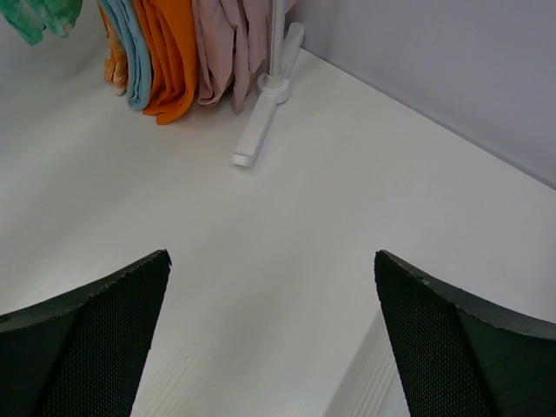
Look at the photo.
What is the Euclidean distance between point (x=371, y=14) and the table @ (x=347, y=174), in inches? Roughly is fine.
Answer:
11 inches.
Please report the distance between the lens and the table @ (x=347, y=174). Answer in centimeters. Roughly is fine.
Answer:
55 centimeters.
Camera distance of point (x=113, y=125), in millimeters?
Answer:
548 millimeters.
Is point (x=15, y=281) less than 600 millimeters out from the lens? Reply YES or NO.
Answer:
YES.
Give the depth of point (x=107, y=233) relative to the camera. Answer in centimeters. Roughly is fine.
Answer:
46 centimeters.
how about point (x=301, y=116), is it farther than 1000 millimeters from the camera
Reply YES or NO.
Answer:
NO.
